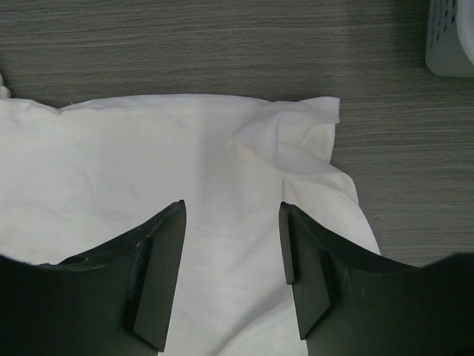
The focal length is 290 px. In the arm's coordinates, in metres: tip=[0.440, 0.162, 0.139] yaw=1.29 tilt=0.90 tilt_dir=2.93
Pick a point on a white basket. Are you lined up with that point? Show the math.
White basket: pixel (449, 38)
Spot straight below the gripper: (246, 200)
Error right in the image ~ 0.141 m
Error up in the image ~ 0.113 m
Image right, in the arm's axes = (cos(yaw), sin(yaw)) = (cos(1.29), sin(1.29)) = (0.277, 0.961)
Image up, in the arm's axes = (-sin(yaw), cos(yaw)) = (-0.961, 0.277)
Move = error right * image right + error up * image up = 0.141 * (0.277, 0.961) + 0.113 * (-0.961, 0.277) = (-0.070, 0.167) m
Target = tip + move = (0.440, 0.162) + (-0.070, 0.167) = (0.370, 0.329) m
Distance to move = sqrt((-0.070)**2 + 0.167**2) = 0.181 m
Lined up (within 0.02 m)? 0.181 >= 0.02, so no
